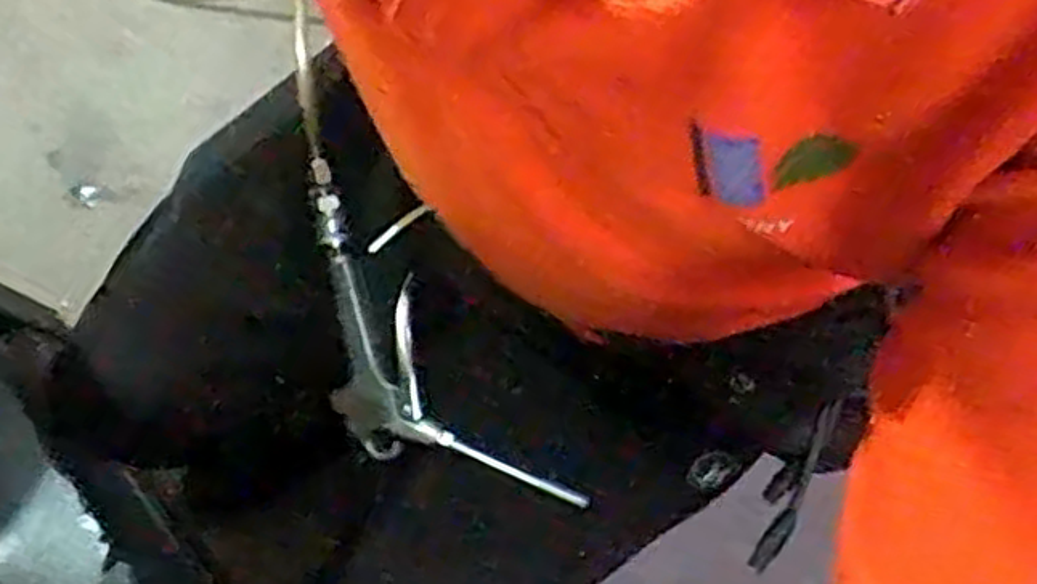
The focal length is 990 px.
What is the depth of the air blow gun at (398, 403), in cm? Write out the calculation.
Edge pixels: (310, 158), (582, 507)
Actual size ≈ 26.0 cm
Size in pixels = √((582 - 310)² + (507 - 158)²) = 442 px
Distance = focal length · actual size / size in pixels = 990 · 26.0 / 442 = 58.2 cm
